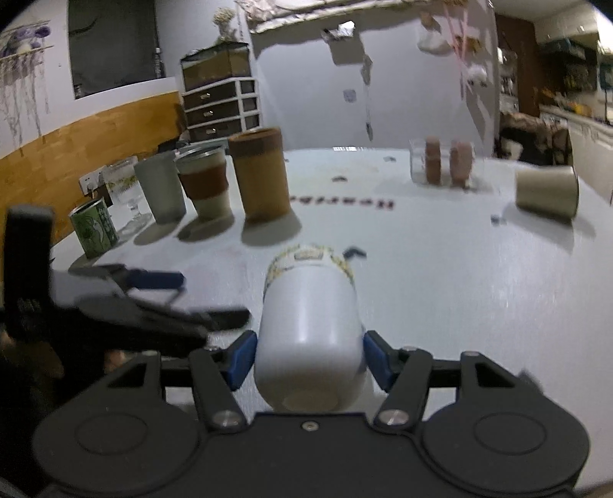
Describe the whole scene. A white tabletop fills much of the view, with a group of cups and cans on the left and a few more containers on the right. Behind it are a light-coloured wall with things hanging on it and a small set of drawers. In the foreground, a dark gripper is closed around a pale, rounded object.
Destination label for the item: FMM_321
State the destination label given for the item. The destination label is FMM_321.
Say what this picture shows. A black gripper with blue fingertips is around a white, rounded object above a white surface, with several cups and containers farther back.
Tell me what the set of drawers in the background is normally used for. It is normally used for storing small items.
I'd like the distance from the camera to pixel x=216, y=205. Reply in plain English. Around 41.4 centimetres.
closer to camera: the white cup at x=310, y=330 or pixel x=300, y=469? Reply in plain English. Pixel x=300, y=469 is the nearer one.
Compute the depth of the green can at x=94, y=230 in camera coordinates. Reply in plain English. Depth: 36.2 centimetres.
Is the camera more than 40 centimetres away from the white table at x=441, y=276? No
